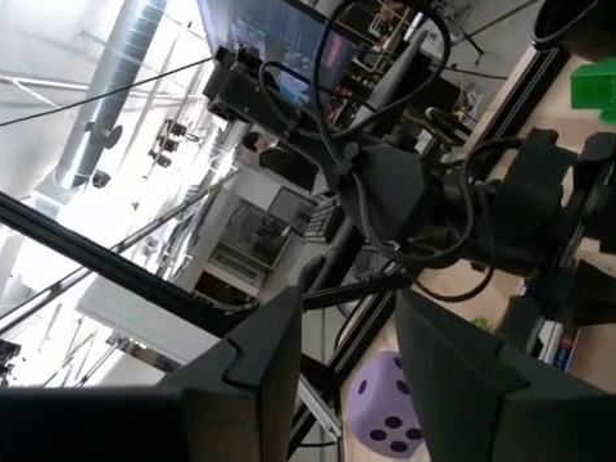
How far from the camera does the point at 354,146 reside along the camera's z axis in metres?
0.29

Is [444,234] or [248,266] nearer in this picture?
[444,234]

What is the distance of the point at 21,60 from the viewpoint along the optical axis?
293.4cm

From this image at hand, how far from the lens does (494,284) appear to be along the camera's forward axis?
465 mm

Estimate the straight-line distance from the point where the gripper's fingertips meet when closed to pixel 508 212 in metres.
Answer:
0.19

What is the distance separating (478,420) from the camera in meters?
0.06

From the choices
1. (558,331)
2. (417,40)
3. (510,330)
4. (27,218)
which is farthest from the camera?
(417,40)

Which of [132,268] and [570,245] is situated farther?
[132,268]

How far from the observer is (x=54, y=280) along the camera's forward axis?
390.5cm

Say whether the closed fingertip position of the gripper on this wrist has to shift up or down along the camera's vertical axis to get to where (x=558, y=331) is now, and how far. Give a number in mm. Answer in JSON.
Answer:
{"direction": "down", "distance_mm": 60}

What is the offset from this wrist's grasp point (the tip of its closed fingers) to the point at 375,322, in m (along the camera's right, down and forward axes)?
(0.102, 0.136, 0.593)

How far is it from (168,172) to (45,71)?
1.62 meters

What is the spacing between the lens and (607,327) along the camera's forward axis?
0.31 metres

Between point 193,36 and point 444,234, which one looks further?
point 193,36

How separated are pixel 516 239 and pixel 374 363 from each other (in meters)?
0.24

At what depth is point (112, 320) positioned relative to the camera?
3.79 meters

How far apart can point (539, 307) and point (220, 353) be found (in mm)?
238

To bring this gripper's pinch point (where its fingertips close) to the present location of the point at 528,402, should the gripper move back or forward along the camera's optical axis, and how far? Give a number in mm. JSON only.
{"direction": "back", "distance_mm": 56}

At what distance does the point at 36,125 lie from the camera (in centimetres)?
332.4

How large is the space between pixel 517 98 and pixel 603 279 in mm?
473

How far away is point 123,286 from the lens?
2.283ft

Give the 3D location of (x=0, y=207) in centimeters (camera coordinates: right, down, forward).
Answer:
(-49.5, -3.8, 66.9)

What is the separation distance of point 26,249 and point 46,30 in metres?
1.93

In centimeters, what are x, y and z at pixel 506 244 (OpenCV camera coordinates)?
(13.0, 0.9, 27.3)

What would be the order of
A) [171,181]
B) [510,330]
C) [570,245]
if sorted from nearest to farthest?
[510,330]
[570,245]
[171,181]

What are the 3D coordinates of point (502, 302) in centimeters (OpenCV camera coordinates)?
(20.5, 7.5, 43.6)

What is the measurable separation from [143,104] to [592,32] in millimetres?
4297
